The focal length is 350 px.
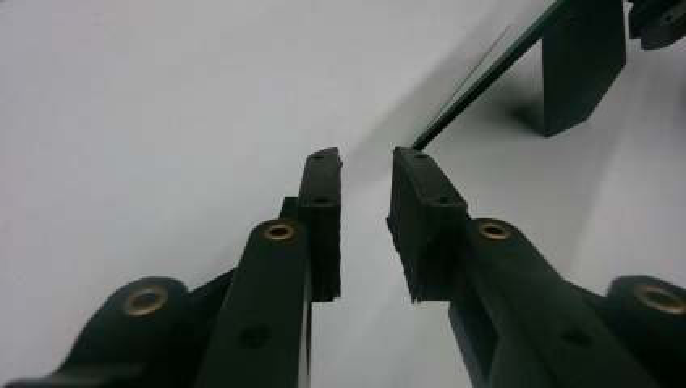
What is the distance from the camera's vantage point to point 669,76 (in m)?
0.324

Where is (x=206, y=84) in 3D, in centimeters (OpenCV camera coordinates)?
(-9.1, -7.3, 23.4)

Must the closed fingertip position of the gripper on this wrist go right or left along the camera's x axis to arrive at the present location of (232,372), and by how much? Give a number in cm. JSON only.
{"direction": "left", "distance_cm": 2.0}

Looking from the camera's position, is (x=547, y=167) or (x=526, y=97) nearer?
(x=547, y=167)

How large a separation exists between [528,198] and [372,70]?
0.469ft

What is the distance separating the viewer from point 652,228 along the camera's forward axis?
0.220 m

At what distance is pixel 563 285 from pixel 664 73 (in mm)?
392

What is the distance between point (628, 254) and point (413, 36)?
0.226m

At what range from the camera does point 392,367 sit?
0.506 feet

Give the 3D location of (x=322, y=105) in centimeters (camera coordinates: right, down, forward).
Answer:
(-1.4, -6.0, 23.8)

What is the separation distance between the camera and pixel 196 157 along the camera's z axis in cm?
20.0

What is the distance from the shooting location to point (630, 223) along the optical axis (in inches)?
8.65

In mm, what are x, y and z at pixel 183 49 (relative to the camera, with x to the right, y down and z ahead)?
(-115, -104, 251)

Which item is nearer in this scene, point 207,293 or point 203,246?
point 207,293

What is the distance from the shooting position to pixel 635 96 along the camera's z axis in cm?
29.9

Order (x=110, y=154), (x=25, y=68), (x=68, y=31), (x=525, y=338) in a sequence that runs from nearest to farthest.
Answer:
(x=525, y=338) < (x=110, y=154) < (x=25, y=68) < (x=68, y=31)

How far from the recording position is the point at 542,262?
0.068 metres

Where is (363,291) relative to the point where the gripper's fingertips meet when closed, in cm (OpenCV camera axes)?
(0.5, 5.2, 6.3)

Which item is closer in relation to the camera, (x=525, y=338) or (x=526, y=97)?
(x=525, y=338)

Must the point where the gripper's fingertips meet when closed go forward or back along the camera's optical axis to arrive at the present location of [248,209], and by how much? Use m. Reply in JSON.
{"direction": "forward", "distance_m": 0.079}

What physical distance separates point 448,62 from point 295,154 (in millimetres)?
164

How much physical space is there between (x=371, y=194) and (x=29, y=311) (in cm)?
16.5

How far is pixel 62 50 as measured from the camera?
0.763ft

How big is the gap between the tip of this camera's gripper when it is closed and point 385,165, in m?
0.112

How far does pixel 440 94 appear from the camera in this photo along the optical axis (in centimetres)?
26.4

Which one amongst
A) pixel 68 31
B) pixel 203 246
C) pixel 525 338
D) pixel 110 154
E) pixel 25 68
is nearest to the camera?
pixel 525 338
